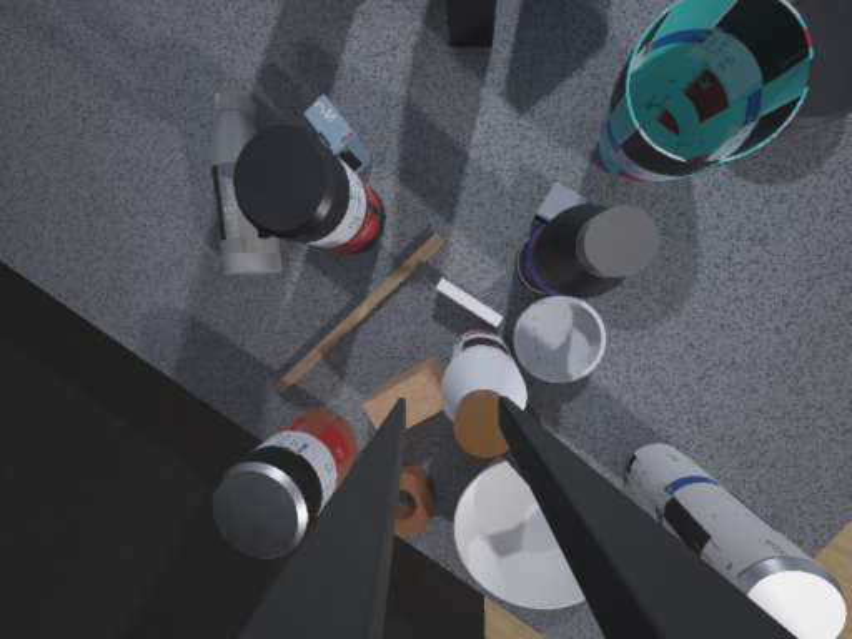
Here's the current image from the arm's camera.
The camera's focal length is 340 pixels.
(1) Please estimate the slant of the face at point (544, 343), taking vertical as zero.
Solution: 90 deg
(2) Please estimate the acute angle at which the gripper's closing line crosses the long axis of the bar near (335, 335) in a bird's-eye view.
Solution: 41 deg
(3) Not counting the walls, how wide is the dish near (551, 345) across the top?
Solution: 0.067 meters
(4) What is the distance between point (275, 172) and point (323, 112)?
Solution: 0.096 meters
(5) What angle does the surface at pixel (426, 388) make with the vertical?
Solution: 89 deg
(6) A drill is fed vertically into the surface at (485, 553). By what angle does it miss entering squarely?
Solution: 69 deg
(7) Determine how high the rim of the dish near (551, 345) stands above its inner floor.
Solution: 0.017 meters
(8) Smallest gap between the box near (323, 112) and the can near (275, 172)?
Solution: 0.007 meters
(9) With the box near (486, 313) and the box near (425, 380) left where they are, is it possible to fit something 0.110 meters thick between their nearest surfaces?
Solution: no
